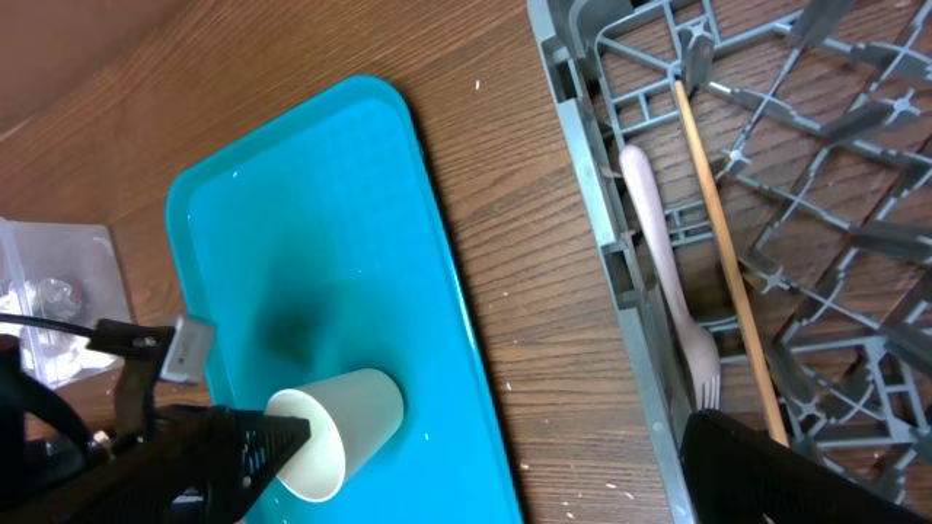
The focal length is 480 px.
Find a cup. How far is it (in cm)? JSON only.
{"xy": [351, 405], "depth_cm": 32.2}
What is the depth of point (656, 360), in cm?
21.0
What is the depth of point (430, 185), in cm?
34.0
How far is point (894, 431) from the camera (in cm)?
23.5
